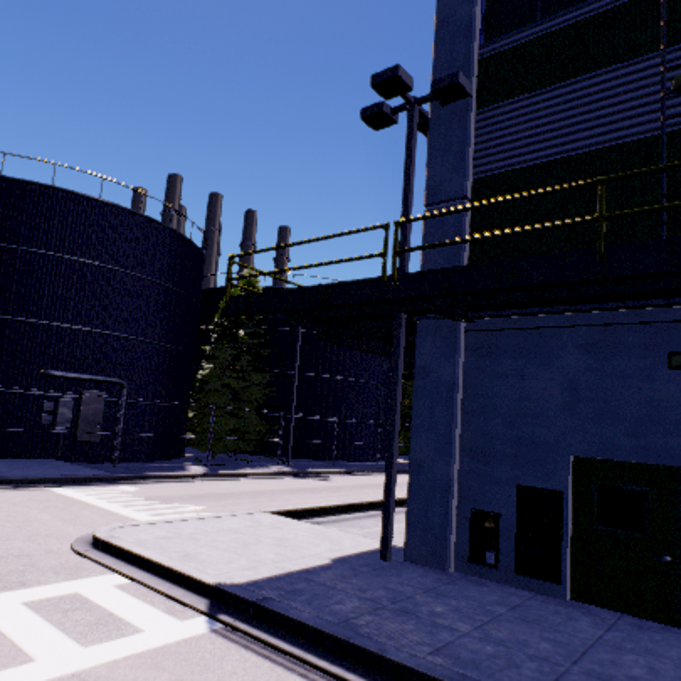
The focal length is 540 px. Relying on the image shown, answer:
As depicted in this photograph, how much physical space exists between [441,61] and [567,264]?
24.1ft

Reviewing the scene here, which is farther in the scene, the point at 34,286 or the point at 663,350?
the point at 34,286

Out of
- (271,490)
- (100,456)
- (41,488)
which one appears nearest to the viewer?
(41,488)

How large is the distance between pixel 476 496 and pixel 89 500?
11282 mm

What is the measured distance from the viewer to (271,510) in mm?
14973

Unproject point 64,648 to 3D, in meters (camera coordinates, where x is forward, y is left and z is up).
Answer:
(5.98, 3.27, -3.64)

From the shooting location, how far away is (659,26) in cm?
1000

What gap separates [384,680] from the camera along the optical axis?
6.03 m

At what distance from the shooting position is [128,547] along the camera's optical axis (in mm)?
9558

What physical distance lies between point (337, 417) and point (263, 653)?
29.1 meters

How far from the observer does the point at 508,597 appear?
9.09m

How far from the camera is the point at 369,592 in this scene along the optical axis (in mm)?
8522

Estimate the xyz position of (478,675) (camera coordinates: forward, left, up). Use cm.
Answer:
(602, -150, -372)

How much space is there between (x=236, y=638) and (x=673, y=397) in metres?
7.48

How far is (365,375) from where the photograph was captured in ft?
136

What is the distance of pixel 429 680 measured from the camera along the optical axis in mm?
5837

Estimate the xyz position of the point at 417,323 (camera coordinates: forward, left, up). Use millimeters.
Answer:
(11579, -1571, 326)

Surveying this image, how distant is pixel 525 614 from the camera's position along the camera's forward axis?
8307 millimetres

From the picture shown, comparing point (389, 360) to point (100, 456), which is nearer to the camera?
point (100, 456)

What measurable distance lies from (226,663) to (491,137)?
34.8 feet

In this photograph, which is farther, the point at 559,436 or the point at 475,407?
the point at 475,407

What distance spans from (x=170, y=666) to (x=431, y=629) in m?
3.42

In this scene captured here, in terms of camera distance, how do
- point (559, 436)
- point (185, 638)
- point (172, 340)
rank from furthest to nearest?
1. point (172, 340)
2. point (559, 436)
3. point (185, 638)
